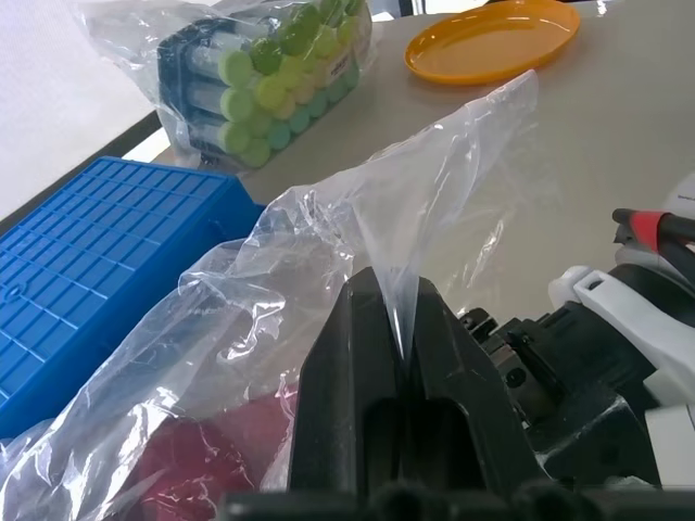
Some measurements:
1. Along the viewing direction, how far away is the point at 591,417? Answer in cm.
about 11.7 centimetres
2. Along the viewing direction, how far away is the point at 678,271? Answer in cm.
about 13.0 centimetres
3. Along the viewing direction, how far away is the point at 566,317? Answer in cm.
about 13.5 centimetres
4. Along the viewing direction, how far away is the point at 53,299? Answer in cm.
about 29.7 centimetres
5. Along the viewing direction, how far away is the point at 19,353? Answer in cm.
about 26.2 centimetres
6. Along the viewing direction, how far away is the point at 64,218? Answer in cm.
about 39.3 centimetres
